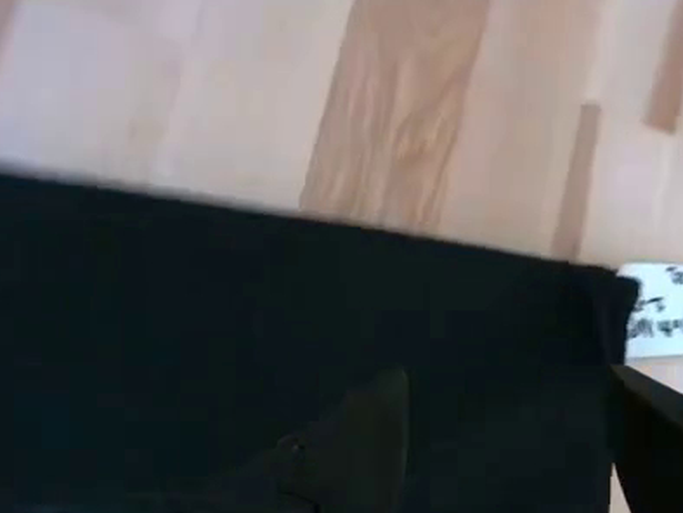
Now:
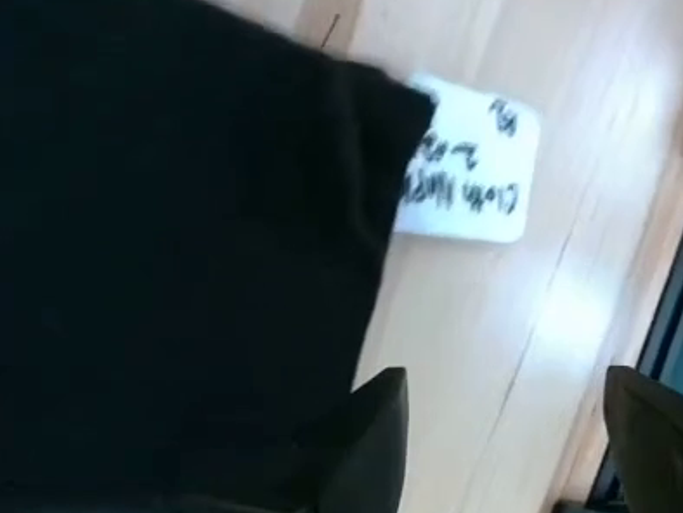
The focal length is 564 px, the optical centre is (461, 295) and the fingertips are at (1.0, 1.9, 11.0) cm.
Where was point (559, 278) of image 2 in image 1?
out of view
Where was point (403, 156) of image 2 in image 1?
[621, 313]
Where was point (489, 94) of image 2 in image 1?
[666, 264]
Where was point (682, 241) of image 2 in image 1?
out of view
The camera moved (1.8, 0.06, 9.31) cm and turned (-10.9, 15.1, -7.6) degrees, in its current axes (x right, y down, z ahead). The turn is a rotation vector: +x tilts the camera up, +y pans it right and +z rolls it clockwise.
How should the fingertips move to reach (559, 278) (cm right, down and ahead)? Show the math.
In image 1: out of view, so can't triangulate
Depth: about 17.1 cm
Right of the camera = (x - centre x) * depth / focal length = (559 - 461) * 17.1 / 564 = 3.0 cm
Down from the camera = (y - centre y) * depth / focal length = (278 - 295) * 17.1 / 564 = -0.5 cm
Offset = (right, down, depth) - fingertips = (3.0, -0.5, 17.1) - (1.0, 1.9, 11.0) = (2.0, -2.4, 6.1) cm
Would closing now pinch that exact spot? no
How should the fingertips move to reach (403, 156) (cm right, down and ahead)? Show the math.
In image 1: (621, 313)
Lens distortion: small
With the camera's turn undone = (621, 313) rotated by (10.9, -15.1, 7.6) degrees = (472, 217)
Shift in x = 472 - 403 = 69 px
Pixels from centre = 472 - 461 = 11 px
Depth = (focal length * move right - pixels from centre * move ahead) / shift = (564 * 1.8 - 11 * 9.31) / 69 = (1015.2 - 102.41) / 69 = 912.79 / 69 = 13.2 cm
Right of the camera = (x - centre x) * depth / focal length = (403 - 461) * 13.2 / 564 = -1.4 cm
Down from the camera = (y - centre y) * depth / focal length = (156 - 295) * 13.2 / 564 = -3.3 cm
Offset = (right, down, depth) - fingertips = (-1.4, -3.3, 13.2) - (1.0, 1.9, 11.0) = (-2.4, -5.2, 2.2) cm
Would closing now pinch that exact spot? no
